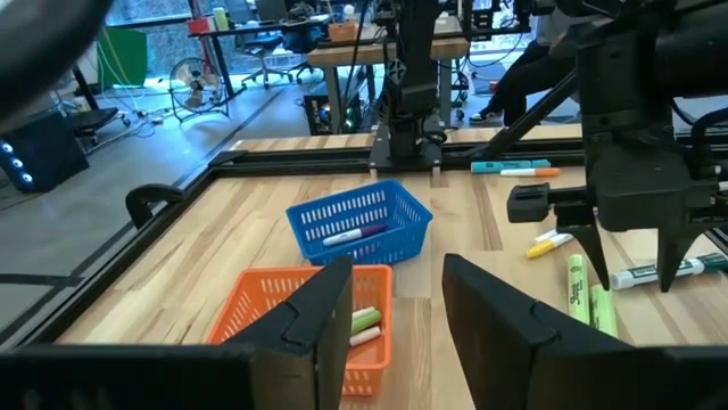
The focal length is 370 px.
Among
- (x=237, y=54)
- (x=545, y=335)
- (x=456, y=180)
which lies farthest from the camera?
(x=237, y=54)

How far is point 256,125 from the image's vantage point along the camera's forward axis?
3423 mm

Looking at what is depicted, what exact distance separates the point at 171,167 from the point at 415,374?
3144 mm

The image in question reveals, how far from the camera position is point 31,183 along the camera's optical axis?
282.8 centimetres

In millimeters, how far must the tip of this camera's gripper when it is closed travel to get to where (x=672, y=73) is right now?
224

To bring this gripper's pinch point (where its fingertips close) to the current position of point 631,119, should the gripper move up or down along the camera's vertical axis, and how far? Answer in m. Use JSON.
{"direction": "up", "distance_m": 0.080}

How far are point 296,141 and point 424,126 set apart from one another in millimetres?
293

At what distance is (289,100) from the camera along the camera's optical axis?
13.211 ft

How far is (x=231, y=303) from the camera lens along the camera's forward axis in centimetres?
34.3

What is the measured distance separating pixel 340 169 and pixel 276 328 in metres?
0.605

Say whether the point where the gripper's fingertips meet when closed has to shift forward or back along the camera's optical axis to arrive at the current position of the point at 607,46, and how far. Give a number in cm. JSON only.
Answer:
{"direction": "forward", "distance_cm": 13.5}

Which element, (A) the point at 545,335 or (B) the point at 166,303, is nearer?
(A) the point at 545,335

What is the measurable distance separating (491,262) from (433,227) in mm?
97

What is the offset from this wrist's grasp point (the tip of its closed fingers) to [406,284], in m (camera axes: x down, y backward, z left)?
(0.065, -0.304, -0.035)

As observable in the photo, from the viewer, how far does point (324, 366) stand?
0.067 metres

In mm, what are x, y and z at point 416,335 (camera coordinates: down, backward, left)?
(121, -353, -48)

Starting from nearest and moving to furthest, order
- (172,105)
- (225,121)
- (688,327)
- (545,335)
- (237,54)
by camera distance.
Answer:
(545,335) → (688,327) → (225,121) → (172,105) → (237,54)

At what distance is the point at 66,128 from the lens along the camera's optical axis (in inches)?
119.17

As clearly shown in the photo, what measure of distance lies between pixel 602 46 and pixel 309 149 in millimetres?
563

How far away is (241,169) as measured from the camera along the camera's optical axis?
0.695 meters

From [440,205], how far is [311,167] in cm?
25.6

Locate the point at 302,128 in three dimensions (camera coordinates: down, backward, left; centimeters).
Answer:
(-70.4, -321.9, 56.2)

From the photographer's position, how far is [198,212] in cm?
60.1

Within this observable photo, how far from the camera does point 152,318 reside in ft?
1.340

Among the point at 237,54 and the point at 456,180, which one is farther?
the point at 237,54

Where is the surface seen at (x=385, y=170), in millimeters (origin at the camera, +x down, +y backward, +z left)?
(-66, -630, -32)
